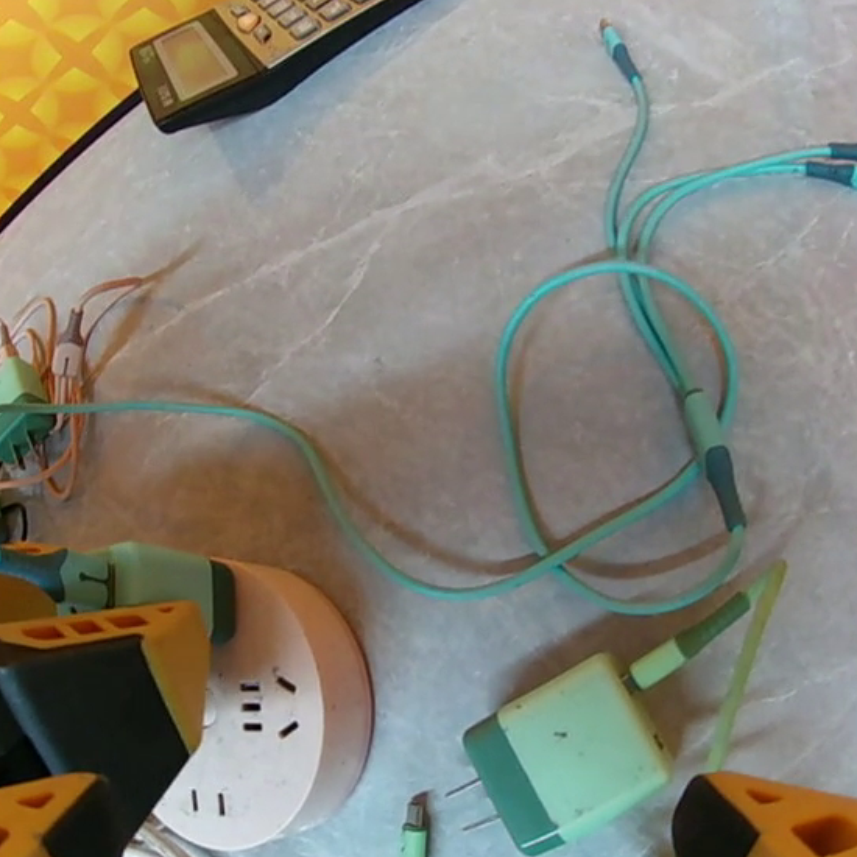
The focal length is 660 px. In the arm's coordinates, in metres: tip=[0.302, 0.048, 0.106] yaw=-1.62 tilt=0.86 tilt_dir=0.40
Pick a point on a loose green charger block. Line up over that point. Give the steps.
Loose green charger block: pixel (563, 751)
Spot straight below the gripper: (536, 740)
Error right in the picture ≈ 0.007 m
Error up in the picture ≈ -0.003 m
Picture right, in the arm's axes = (cos(yaw), sin(yaw)) = (cos(-1.62), sin(-1.62)) = (-0.049, -0.999)
Picture up, in the arm's axes = (-sin(yaw), cos(yaw)) = (0.999, -0.049)
Move = error right × picture right + error up × picture up = 0.007 × (-0.049, -0.999) + (-0.003) × (0.999, -0.049) = (-0.003, -0.007) m
Target = tip + move = (0.302, 0.048) + (-0.003, -0.007) = (0.299, 0.041) m
Length of the move = √((-0.003)² + (-0.007)²) = 0.008 m
Lined up already (within 0.02 m)? 0.008 < 0.02, so yes
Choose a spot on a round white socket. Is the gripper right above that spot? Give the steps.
Round white socket: pixel (275, 712)
Spot straight below the gripper: (536, 740)
Error right in the picture ≈ -0.078 m
Error up in the picture ≈ 0.005 m
Picture right, in the arm's axes = (cos(yaw), sin(yaw)) = (cos(-1.62), sin(-1.62)) = (-0.049, -0.999)
Picture up, in the arm's axes = (-sin(yaw), cos(yaw)) = (0.999, -0.049)
Move = error right × picture right + error up × picture up = -0.078 × (-0.049, -0.999) + 0.005 × (0.999, -0.049) = (0.009, 0.078) m
Target = tip + move = (0.302, 0.048) + (0.009, 0.078) = (0.311, 0.126) m
Length of the move = √(0.009² + 0.078²) = 0.079 m
Lined up (within 0.02 m)? 0.079 ≥ 0.02, so no
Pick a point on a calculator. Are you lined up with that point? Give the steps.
Calculator: pixel (282, 27)
Spot straight below the gripper: (536, 740)
Error right in the picture ≈ -0.106 m
Error up in the picture ≈ 0.340 m
Picture right, in the arm's axes = (cos(yaw), sin(yaw)) = (cos(-1.62), sin(-1.62)) = (-0.049, -0.999)
Picture up, in the arm's axes = (-sin(yaw), cos(yaw)) = (0.999, -0.049)
Move = error right × picture right + error up × picture up = -0.106 × (-0.049, -0.999) + 0.340 × (0.999, -0.049) = (0.345, 0.089) m
Target = tip + move = (0.302, 0.048) + (0.345, 0.089) = (0.647, 0.137) m
Length of the move = √(0.345² + 0.089²) = 0.356 m
Lined up (within 0.02 m)? 0.356 ≥ 0.02, so no
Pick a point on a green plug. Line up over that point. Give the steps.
Green plug: pixel (150, 575)
Spot straight below the gripper: (536, 740)
Error right in the picture ≈ -0.099 m
Error up in the picture ≈ 0.044 m
Picture right, in the arm's axes = (cos(yaw), sin(yaw)) = (cos(-1.62), sin(-1.62)) = (-0.049, -0.999)
Picture up, in the arm's axes = (-sin(yaw), cos(yaw)) = (0.999, -0.049)
Move = error right × picture right + error up × picture up = -0.099 × (-0.049, -0.999) + 0.044 × (0.999, -0.049) = (0.049, 0.097) m
Target = tip + move = (0.302, 0.048) + (0.049, 0.097) = (0.351, 0.145) m
Length of the move = √(0.049² + 0.097²) = 0.109 m
Lined up already (within 0.02 m)? 0.109 ≥ 0.02, so no
